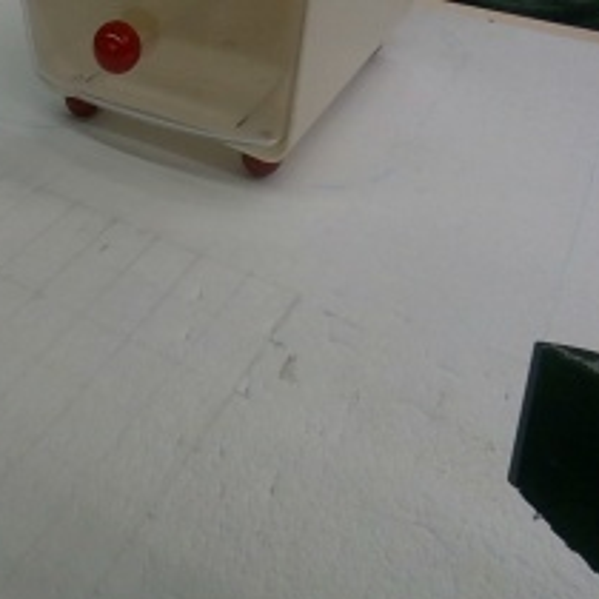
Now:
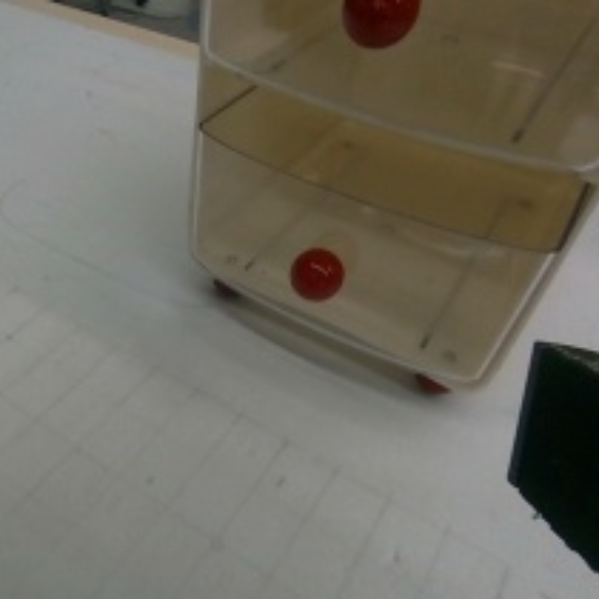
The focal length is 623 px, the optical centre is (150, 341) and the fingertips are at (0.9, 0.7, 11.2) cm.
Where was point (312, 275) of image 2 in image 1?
[109, 44]
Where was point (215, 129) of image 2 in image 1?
out of view
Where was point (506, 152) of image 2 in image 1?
out of view
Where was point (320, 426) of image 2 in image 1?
[150, 206]
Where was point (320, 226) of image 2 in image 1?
[122, 8]
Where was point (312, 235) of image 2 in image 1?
[112, 13]
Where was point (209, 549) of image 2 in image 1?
[31, 298]
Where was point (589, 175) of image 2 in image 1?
out of view
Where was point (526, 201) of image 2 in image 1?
out of view
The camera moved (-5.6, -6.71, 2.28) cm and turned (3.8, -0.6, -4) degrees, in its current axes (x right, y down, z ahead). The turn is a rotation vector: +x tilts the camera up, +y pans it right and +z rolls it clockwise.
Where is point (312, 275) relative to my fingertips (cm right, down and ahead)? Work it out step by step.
In image 1: (109, 44)
Lens distortion: small
Corrected for the turn = (109, 44) rotated by (-3.8, 0.6, 4) degrees = (135, 91)
Parallax in y = 91 - 275 = -184 px
Pixels from centre = 91 - 341 = -250 px
Depth = (focal length * move down - pixels from centre * move ahead) / parallax = (623 * (-6.71) - (-250) * 2.28) / (-184) = (-4180.33 - (-570)) / (-184) = -3610.33 / (-184) = 19.6 cm
Right of the camera = (x - centre x) * depth / focal length = (312 - 150) * 19.6 / 623 = 5.1 cm
Down from the camera = (y - centre y) * depth / focal length = (275 - 341) * 19.6 / 623 = -2.1 cm
Offset = (right, down, depth) - fingertips = (5.1, -2.1, 19.6) - (0.9, 0.7, 11.2) = (4.2, -2.8, 8.4) cm
Between the fingers? no
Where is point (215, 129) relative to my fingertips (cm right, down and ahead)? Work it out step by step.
In image 1: out of view, so can't triangulate
Depth by eye ~ 21.6 cm
Right of the camera = (x - centre x) * depth / focal length = (215 - 150) * 21.6 / 623 = 2.3 cm
Down from the camera = (y - centre y) * depth / focal length = (129 - 341) * 21.6 / 623 = -7.4 cm
Offset = (right, down, depth) - fingertips = (2.3, -7.4, 21.6) - (0.9, 0.7, 11.2) = (1.4, -8.1, 10.4) cm
Between the fingers? no
